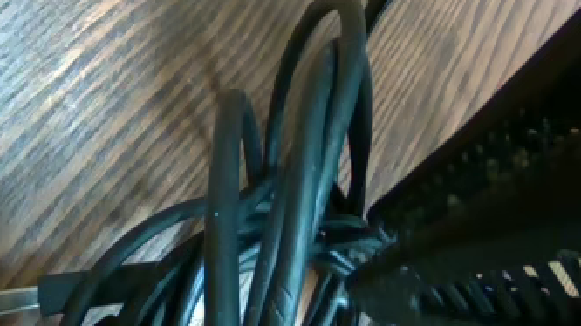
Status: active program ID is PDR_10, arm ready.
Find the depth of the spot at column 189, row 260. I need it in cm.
about 12.8 centimetres
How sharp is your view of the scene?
Somewhat soft and blurry.
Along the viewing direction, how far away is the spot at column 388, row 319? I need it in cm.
about 13.3 centimetres
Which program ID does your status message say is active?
The active program ID is PDR_10.
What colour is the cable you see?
Black.
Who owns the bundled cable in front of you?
I can't tell from the photo who owns it.
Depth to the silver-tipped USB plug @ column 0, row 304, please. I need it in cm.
about 12.4 centimetres
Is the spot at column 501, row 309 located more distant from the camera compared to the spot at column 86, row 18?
no
